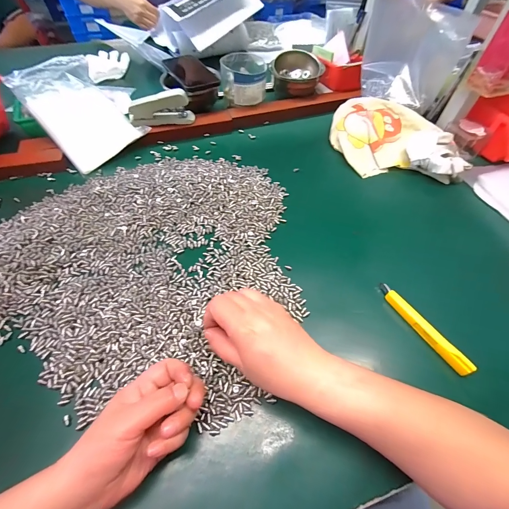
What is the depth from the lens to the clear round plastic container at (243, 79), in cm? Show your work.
Edge pixels: (243, 51), (243, 106)
Actual size across the view ≈ 12.1 cm
Apparent size = 106 - 51 = 55 px
Focal length ≈ 270 px
Depth = focal length × actual size / apparent size = 270 × 12.1 / 55 = 59.4 cm
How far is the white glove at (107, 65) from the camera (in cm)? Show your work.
Edge pixels: (85, 59), (130, 59)
Actual size across the view ≈ 12.1 cm
Apparent size = 130 - 85 = 45 px
Depth = focal length × actual size / apparent size = 270 × 12.1 / 45 = 72.6 cm
